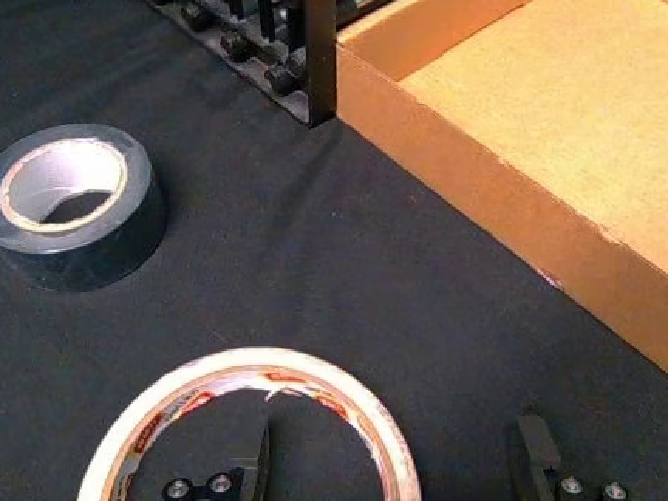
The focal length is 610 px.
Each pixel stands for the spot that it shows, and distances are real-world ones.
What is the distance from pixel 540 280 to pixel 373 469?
90 millimetres

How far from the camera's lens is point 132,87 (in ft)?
0.92

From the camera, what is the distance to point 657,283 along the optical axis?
17.4 centimetres

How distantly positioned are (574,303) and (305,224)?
0.334ft

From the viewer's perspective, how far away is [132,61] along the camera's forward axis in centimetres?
29.3

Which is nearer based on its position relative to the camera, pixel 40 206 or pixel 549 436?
pixel 549 436

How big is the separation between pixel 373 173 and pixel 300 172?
0.03m

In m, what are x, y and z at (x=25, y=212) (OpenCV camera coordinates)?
(-0.109, -0.013, 0.221)

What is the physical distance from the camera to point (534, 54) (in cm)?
29.0

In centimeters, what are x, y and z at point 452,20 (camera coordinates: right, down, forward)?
(5.5, -10.6, 27.8)

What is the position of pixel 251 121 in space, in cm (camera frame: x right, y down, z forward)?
(-3.6, -5.6, 26.7)

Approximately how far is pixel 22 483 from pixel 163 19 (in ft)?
0.74

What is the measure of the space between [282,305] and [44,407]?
8.0 centimetres

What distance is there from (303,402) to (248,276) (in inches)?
2.06

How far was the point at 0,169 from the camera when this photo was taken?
22.0cm

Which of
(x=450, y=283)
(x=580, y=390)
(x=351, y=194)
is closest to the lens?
(x=580, y=390)

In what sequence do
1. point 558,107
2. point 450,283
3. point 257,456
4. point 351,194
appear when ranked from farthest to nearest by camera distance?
point 558,107 → point 351,194 → point 450,283 → point 257,456

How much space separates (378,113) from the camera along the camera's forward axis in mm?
241

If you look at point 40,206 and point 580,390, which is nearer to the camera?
point 580,390

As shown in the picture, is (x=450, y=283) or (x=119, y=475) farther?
(x=450, y=283)

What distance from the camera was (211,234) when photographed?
231 mm

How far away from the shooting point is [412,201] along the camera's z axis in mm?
238

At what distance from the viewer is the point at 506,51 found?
0.957 ft
